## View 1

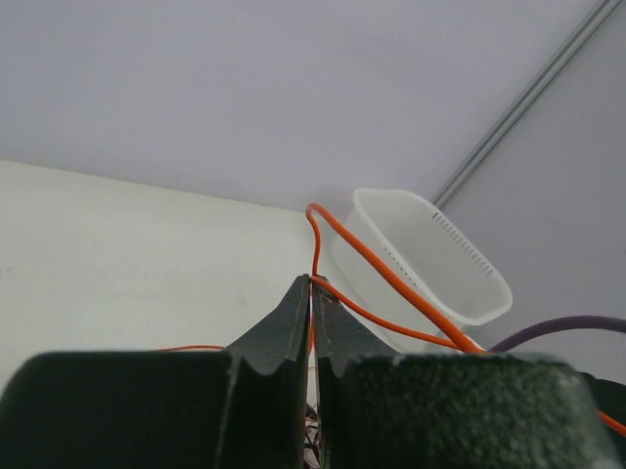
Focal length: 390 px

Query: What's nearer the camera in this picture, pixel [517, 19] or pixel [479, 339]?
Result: pixel [517, 19]
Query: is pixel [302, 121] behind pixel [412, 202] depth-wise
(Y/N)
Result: N
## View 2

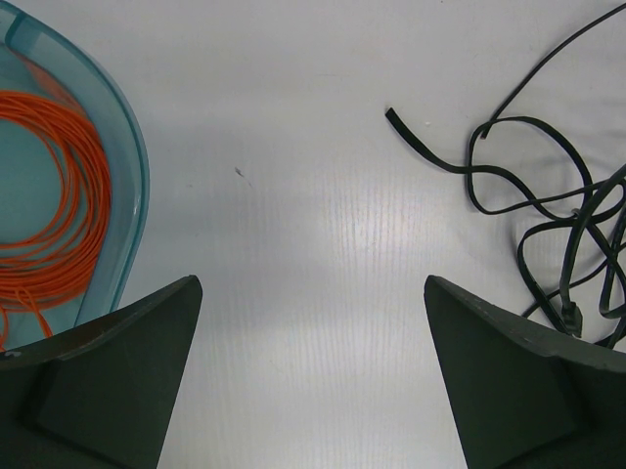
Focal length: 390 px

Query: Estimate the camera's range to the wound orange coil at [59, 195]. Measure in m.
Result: 0.239
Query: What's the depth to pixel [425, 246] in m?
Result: 0.277
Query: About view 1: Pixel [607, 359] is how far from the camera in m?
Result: 0.685
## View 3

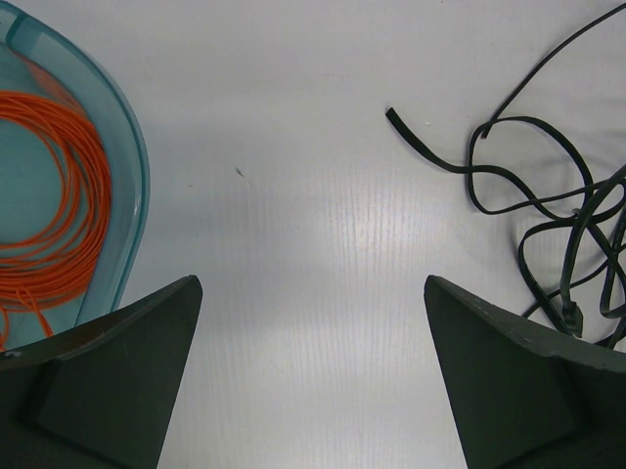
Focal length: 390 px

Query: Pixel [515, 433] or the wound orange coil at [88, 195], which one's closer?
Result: pixel [515, 433]
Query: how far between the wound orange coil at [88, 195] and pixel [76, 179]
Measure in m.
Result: 0.012
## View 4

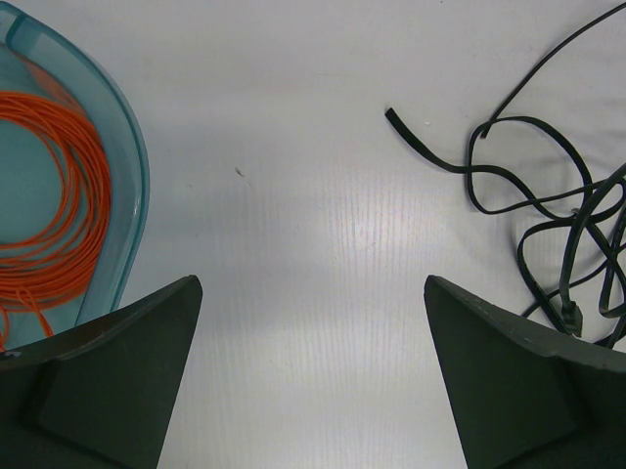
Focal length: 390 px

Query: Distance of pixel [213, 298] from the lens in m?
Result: 0.263
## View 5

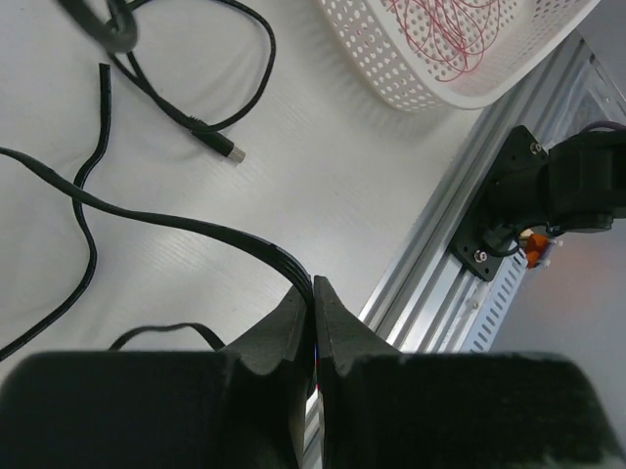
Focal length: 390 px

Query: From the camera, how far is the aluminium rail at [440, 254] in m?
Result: 0.417
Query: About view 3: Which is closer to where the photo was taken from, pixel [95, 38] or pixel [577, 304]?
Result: pixel [95, 38]
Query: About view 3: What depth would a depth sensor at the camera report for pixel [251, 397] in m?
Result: 0.274
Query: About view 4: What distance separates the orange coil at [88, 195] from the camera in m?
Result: 0.241
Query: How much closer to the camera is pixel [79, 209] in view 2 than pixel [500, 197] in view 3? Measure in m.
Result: 0.038
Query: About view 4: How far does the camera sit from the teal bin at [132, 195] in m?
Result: 0.171
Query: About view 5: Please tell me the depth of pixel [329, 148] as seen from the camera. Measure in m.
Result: 0.367
